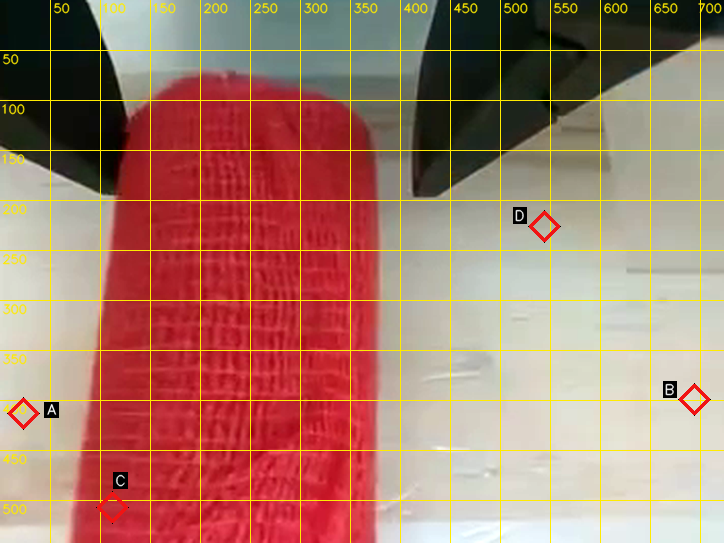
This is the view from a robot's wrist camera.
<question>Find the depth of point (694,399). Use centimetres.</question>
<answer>Around 12.0 centimetres.</answer>
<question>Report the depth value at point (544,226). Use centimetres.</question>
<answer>Around 12.9 centimetres.</answer>
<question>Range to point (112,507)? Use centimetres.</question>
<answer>It's 7.9 centimetres away.</answer>
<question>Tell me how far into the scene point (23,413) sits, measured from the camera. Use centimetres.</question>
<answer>Point (23,413) sits about 11.1 centimetres away.</answer>
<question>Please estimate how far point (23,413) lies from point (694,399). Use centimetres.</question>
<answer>I get 11.8 centimetres.</answer>
